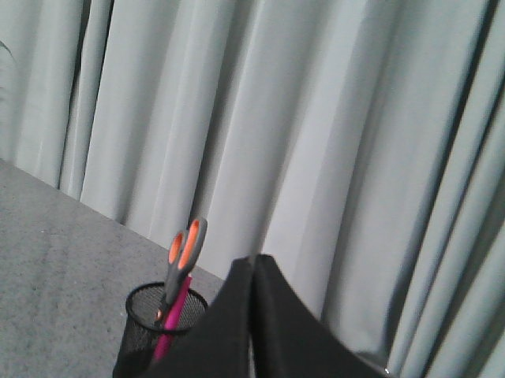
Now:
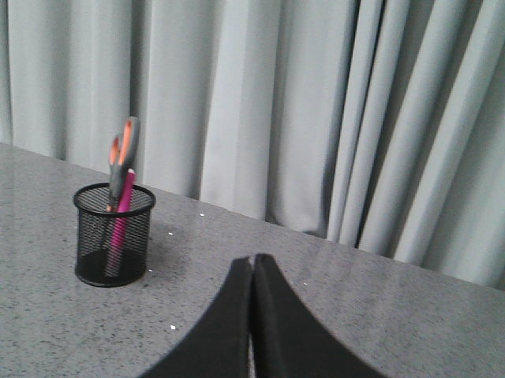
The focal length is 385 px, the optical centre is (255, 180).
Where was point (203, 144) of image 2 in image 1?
[264, 233]
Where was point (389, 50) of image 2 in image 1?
[486, 175]
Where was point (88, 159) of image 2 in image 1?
[147, 227]
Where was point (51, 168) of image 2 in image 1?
[110, 234]
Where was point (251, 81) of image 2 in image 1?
[325, 182]
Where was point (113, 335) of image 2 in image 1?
out of view
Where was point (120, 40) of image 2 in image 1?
[200, 121]
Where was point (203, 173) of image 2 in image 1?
hidden
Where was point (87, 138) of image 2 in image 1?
[150, 206]
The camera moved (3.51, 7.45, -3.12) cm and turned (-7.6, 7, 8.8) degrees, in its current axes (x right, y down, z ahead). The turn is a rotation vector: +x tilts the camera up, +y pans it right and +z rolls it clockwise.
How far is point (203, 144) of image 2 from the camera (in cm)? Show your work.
Same point in image 1: (264, 233)
Lens distortion: small
With the camera's turn undone = (264, 233) rotated by (7.6, -7, -8.8) degrees = (221, 183)
Parallax in y = 183 - 144 = 39 px
Pixels from centre = 183 - 180 = 3 px
Depth = (focal length · move down - pixels from centre · move ahead) / parallax = (385 · 7.45 - 3 · (-3.12)) / 39 = (2868.25 - (-9.36)) / 39 = 2877.61 / 39 = 73.8 cm
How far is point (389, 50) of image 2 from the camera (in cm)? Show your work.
Same point in image 1: (486, 175)
Lens distortion: small
With the camera's turn undone = (486, 175) rotated by (7.6, -7, -8.8) degrees = (422, 95)
Parallax in y = 95 - 50 = 45 px
Pixels from centre = 95 - 180 = -85 px
Depth = (focal length · move down - pixels from centre · move ahead) / parallax = (385 · 7.45 - (-85) · (-3.12)) / 45 = (2868.25 - 265.2) / 45 = 2603.05 / 45 = 57.8 cm
